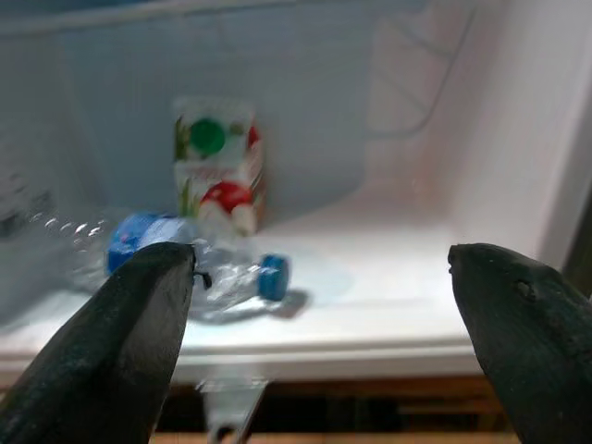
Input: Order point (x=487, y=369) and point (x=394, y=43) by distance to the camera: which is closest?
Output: point (x=487, y=369)
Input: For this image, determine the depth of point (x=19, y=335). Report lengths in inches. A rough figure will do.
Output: 10
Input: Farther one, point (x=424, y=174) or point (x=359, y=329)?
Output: point (x=424, y=174)
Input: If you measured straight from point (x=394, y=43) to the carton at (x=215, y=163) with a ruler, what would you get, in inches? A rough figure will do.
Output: 7
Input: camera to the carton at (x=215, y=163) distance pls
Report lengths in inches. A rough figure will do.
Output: 12
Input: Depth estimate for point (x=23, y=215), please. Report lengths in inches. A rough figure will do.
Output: 12
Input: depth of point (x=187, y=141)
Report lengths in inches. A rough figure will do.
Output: 12
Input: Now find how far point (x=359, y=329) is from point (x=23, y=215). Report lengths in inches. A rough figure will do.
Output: 11
